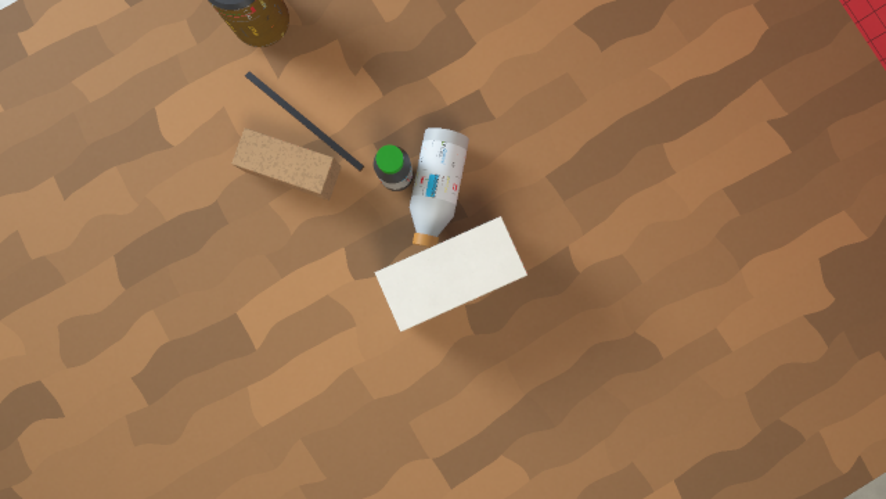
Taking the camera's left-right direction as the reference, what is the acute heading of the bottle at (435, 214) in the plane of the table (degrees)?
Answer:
79
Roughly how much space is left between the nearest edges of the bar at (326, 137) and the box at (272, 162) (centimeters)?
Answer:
1.0
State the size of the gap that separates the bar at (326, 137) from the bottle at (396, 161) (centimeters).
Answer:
2.0
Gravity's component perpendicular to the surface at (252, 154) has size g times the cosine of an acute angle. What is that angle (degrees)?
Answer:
0
